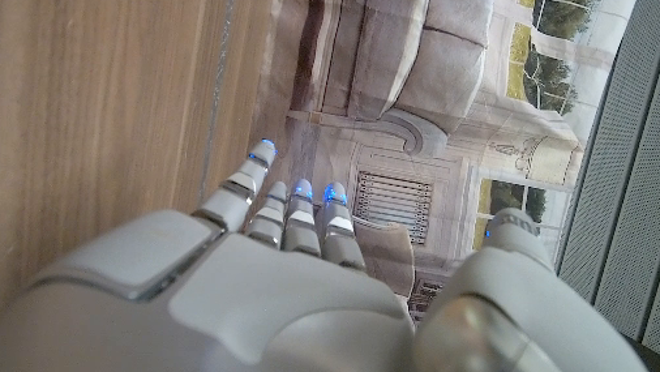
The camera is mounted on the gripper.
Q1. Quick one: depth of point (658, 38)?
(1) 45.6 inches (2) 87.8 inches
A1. 1

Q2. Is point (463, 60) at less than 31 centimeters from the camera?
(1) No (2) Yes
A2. 1

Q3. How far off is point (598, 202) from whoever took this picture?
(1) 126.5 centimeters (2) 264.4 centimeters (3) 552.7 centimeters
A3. 1

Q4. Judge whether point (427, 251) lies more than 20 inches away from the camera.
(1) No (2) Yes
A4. 2

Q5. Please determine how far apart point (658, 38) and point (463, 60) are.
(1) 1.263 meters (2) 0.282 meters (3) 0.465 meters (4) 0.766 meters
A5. 1

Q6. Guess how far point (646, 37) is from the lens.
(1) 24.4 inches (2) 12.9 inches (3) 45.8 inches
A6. 3

